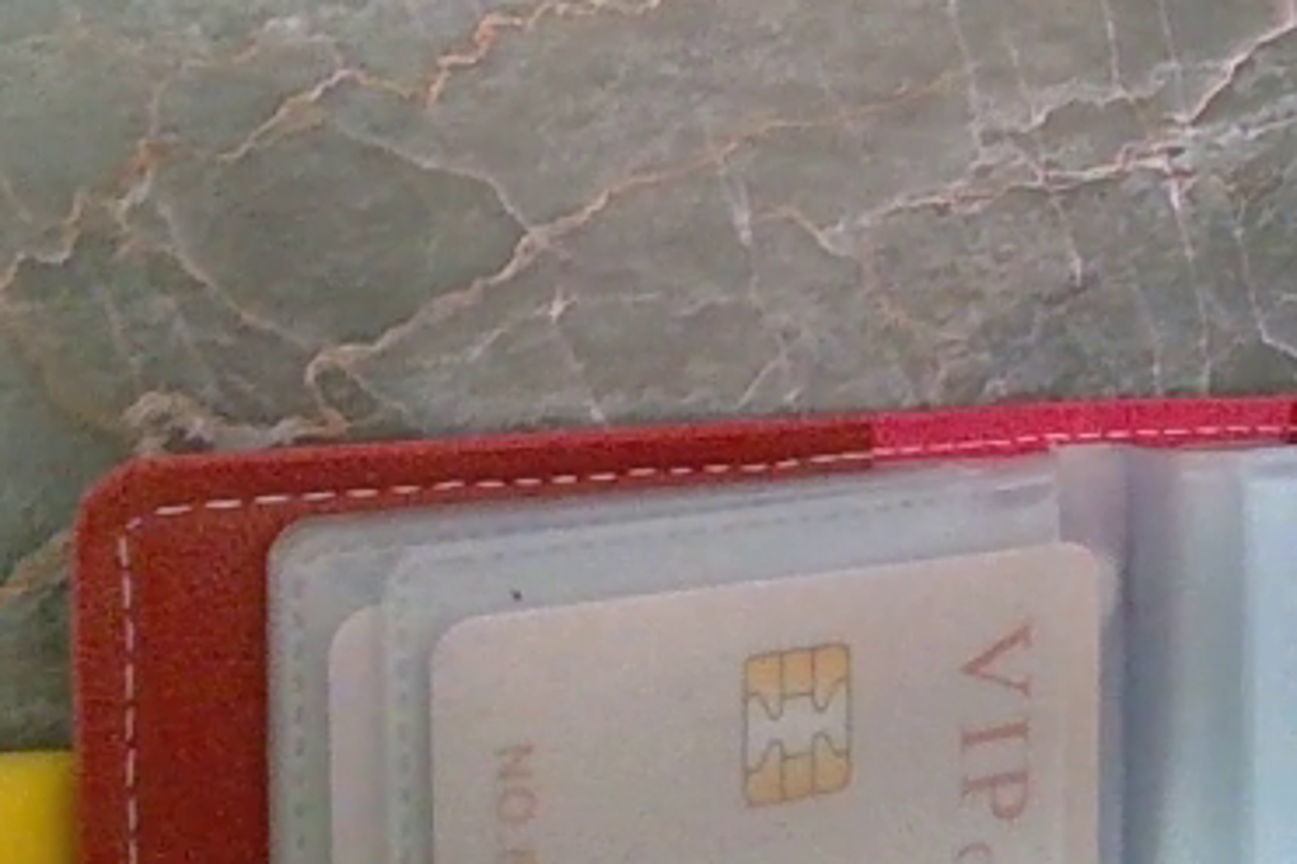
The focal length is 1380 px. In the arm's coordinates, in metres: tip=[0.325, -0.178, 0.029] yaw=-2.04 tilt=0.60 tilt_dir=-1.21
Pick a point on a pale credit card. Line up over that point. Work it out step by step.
Pale credit card: at (767, 834)
Where the gripper would land: (721, 726)
Offset right in the image ≈ 0.003 m
Offset up in the image ≈ -0.008 m
Image right, in the arm's axes = (cos(yaw), sin(yaw)) = (cos(-2.04), sin(-2.04)) = (-0.452, -0.892)
Image up, in the arm's axes = (-sin(yaw), cos(yaw)) = (0.892, -0.452)
Move = offset right · image right + offset up · image up = 0.003 · (-0.452, -0.892) + (-0.008) · (0.892, -0.452) = (-0.008, 0.001) m
Target = tip + move = (0.325, -0.178) + (-0.008, 0.001) = (0.317, -0.177) m
Distance to move = √((-0.008)² + 0.001²) = 0.008 m
Lined up before the move (within 0.02 m)? 0.008 < 0.02, so yes
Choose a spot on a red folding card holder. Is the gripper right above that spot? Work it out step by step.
Red folding card holder: at (169, 547)
Where the gripper would land: (721, 726)
Offset right in the image ≈ -0.038 m
Offset up in the image ≈ 0.017 m
Image right, in the arm's axes = (cos(yaw), sin(yaw)) = (cos(-2.04), sin(-2.04)) = (-0.452, -0.892)
Image up, in the arm's axes = (-sin(yaw), cos(yaw)) = (0.892, -0.452)
Move = offset right · image right + offset up · image up = -0.038 · (-0.452, -0.892) + 0.017 · (0.892, -0.452) = (0.032, 0.026) m
Target = tip + move = (0.325, -0.178) + (0.032, 0.026) = (0.357, -0.152) m
Distance to move = √(0.032² + 0.026²) = 0.041 m
Lined up (within 0.02 m)? 0.041 ≥ 0.02, so no
